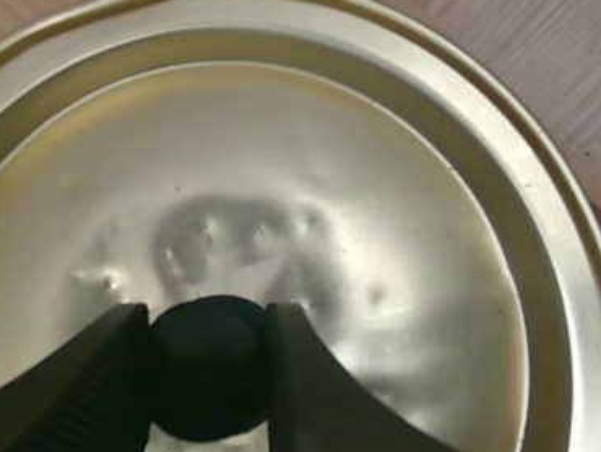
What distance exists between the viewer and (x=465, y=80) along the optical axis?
0.14 meters

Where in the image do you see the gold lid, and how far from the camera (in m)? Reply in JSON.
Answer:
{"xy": [283, 191], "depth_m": 0.144}

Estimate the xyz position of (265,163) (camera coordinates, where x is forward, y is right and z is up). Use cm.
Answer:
(14.4, -0.8, 1.4)

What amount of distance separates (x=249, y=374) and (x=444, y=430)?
0.05 m

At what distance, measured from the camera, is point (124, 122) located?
144 millimetres

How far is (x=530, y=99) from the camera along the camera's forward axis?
212 mm

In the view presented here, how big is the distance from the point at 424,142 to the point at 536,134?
0.081 ft

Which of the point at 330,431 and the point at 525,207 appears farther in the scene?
the point at 525,207

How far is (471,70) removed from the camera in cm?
14.3

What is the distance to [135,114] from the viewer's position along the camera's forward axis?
144mm

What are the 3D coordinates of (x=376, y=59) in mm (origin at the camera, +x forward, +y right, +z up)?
(143, 17, 38)

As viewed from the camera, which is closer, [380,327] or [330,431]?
[330,431]

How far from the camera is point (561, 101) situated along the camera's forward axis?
0.21 meters

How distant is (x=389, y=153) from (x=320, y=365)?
2.46 inches

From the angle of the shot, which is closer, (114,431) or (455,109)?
(114,431)

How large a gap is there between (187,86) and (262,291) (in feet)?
0.16

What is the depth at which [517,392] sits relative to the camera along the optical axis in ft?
0.46

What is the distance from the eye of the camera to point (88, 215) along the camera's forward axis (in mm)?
143
